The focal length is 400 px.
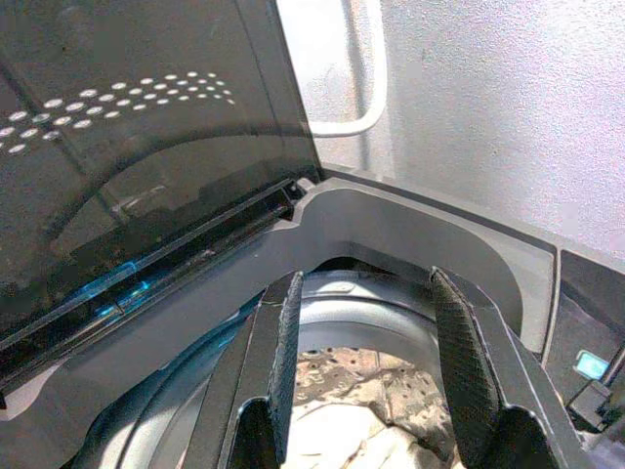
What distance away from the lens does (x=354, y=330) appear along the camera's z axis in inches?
20.16

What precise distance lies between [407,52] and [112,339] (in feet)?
2.211

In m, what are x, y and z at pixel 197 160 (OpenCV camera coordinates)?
(-0.105, -0.063, 0.362)

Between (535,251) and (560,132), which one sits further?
(560,132)

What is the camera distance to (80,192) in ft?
0.985

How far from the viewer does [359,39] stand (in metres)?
0.670

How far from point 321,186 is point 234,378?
382 mm

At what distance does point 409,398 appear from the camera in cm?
49.9

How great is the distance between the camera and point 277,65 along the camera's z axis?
386 millimetres

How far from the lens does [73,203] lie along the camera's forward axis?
299 millimetres

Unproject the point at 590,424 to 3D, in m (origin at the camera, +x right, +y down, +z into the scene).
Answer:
(0.138, 0.097, 0.193)

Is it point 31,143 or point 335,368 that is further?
point 335,368

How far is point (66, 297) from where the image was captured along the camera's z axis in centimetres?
31.8

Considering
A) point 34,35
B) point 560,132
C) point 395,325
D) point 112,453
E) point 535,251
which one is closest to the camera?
point 34,35

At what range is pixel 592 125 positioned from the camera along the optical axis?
0.576m

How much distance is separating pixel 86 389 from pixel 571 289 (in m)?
0.388

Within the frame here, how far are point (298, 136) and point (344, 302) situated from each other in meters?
0.211

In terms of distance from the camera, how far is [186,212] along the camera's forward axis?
36.9 centimetres

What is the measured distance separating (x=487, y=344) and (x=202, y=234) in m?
0.333

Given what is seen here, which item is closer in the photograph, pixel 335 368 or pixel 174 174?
pixel 174 174

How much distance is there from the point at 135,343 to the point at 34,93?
8.15 inches

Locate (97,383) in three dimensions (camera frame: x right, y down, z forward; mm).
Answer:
(-178, 128, 325)

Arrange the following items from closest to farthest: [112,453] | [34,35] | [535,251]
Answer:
[34,35], [535,251], [112,453]
